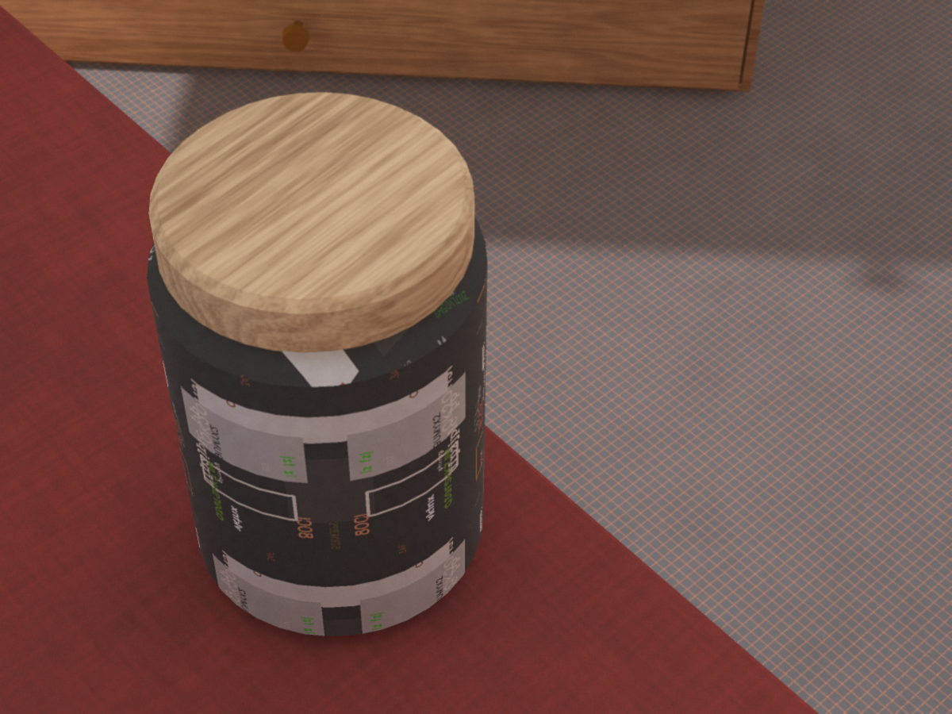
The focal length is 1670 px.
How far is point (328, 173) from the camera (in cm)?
34.2
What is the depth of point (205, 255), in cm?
32.6
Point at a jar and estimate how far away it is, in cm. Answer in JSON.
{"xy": [324, 356], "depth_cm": 33.0}
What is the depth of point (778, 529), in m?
1.319
